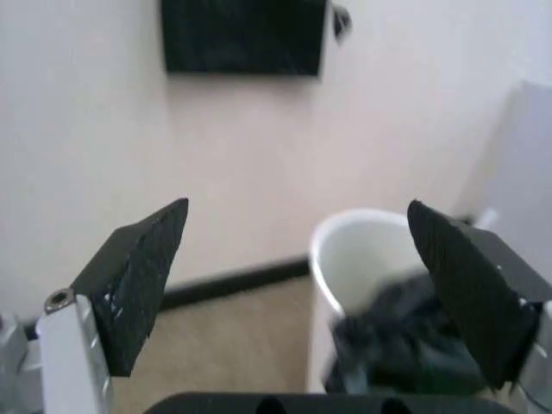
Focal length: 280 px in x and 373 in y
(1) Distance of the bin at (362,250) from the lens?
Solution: 51.4 centimeters or so.
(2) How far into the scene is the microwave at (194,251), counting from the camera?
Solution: I don't see any microwave in this image.
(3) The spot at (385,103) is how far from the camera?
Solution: Approximately 71.5 centimeters.
